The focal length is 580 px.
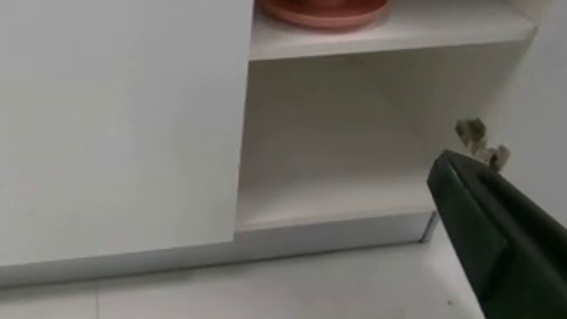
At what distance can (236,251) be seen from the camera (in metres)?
0.923

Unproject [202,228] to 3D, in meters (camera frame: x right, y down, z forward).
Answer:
(-0.115, 0.099, 0.807)

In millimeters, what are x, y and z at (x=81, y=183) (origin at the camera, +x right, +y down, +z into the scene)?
(-251, 29, 688)

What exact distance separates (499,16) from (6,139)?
2.083 ft

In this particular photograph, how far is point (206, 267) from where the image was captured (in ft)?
3.018

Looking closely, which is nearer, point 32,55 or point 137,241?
point 32,55

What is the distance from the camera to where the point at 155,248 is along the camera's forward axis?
0.789 metres

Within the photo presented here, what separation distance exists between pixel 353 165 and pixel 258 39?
0.343 meters

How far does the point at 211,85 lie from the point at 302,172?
0.318m

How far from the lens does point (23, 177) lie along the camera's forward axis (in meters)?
0.659

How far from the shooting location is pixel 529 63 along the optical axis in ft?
2.661

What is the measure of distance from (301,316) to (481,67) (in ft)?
1.452

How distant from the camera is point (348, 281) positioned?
3.082 feet

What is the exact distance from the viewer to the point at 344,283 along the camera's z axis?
0.935m

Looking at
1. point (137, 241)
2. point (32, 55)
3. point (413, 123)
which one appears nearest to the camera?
point (32, 55)

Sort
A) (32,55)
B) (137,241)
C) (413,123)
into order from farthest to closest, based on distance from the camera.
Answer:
(413,123), (137,241), (32,55)

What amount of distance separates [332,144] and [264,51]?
1.136ft

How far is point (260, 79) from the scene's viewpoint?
111.4 centimetres

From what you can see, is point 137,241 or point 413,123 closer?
point 137,241

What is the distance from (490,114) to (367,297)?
1.053 ft

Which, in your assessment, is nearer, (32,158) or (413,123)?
(32,158)

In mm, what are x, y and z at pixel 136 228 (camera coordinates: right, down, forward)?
(-202, 95, 764)

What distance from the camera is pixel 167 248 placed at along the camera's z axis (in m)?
0.798
